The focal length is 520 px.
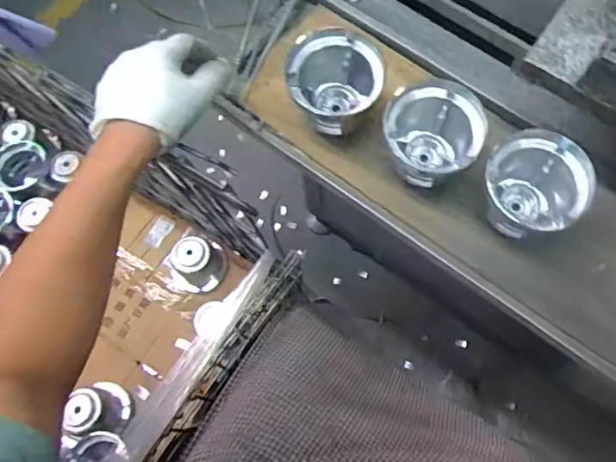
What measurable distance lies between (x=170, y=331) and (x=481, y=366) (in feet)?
2.31

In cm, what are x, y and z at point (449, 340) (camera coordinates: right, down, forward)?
(33.3, 25.7, 121.0)

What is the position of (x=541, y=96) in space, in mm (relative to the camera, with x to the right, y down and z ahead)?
(288, -165, 624)

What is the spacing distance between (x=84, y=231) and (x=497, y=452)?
0.62m

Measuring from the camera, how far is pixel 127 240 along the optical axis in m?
0.94

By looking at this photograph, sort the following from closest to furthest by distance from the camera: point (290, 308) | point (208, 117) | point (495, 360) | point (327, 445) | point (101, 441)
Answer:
point (327, 445)
point (101, 441)
point (290, 308)
point (495, 360)
point (208, 117)

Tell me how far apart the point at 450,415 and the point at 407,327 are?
0.45 m

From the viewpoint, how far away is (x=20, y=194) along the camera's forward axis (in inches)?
35.97

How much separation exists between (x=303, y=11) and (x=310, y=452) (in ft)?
1.67

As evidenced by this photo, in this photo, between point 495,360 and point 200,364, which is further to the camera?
point 495,360

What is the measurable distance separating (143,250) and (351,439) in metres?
0.51

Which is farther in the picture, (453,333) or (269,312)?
(453,333)

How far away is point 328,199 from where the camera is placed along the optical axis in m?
1.30

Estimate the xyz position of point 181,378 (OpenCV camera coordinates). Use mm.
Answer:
(-154, 181, 653)

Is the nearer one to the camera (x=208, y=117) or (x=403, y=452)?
(x=403, y=452)

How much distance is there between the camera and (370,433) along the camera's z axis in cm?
66.8

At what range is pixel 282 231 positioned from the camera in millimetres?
1346

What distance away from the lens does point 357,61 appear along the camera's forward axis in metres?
0.53

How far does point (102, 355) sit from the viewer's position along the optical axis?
2.851ft

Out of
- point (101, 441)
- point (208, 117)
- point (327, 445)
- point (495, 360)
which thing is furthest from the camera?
point (208, 117)

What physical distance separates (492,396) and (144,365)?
0.75 meters

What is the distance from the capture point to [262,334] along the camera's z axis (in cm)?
79.7

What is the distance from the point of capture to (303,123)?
1.796 feet
